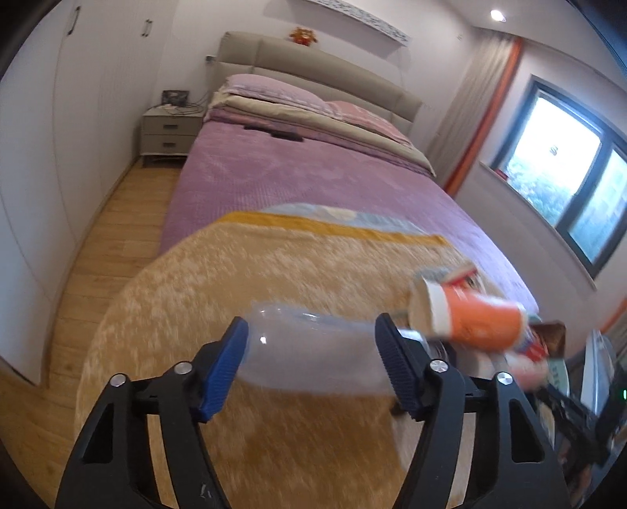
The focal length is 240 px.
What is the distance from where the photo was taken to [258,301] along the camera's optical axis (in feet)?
0.59

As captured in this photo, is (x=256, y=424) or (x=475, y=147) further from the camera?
(x=475, y=147)

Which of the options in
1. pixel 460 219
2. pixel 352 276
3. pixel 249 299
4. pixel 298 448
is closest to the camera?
pixel 298 448

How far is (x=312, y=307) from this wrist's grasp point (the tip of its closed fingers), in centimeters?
6.6

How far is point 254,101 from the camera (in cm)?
108.6

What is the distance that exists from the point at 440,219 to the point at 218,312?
1.18m

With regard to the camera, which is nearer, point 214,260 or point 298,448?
point 298,448

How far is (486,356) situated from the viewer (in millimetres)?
162

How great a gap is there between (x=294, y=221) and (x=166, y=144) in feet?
5.73

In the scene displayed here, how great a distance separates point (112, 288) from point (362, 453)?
1.10m

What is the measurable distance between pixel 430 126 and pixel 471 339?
280.9cm

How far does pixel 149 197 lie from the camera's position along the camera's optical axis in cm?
123.1

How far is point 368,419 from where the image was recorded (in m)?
0.14

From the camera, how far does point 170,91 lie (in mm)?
1342

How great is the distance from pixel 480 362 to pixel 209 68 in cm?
222.8

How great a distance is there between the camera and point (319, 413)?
0.14 m

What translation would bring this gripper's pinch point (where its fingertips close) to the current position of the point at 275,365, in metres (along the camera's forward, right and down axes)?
(0.014, -0.025, 0.034)

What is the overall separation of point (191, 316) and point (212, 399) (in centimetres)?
10.1

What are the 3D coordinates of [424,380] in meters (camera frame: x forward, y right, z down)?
(0.067, 0.037, 0.041)

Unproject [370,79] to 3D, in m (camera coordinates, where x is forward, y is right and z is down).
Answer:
(1.607, 0.487, -1.544)

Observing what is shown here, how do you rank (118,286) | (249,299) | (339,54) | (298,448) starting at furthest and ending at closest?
(339,54), (118,286), (249,299), (298,448)

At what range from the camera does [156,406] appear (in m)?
0.06

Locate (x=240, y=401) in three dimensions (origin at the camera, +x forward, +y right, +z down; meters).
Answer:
(0.128, -0.046, 0.089)

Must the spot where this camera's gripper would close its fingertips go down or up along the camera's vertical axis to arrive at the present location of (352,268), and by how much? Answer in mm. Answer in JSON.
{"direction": "up", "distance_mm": 25}

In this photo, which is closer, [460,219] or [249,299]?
[249,299]

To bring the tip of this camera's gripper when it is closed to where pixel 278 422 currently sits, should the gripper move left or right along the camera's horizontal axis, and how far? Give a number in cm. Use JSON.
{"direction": "left", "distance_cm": 2.2}

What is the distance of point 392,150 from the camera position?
1501 millimetres
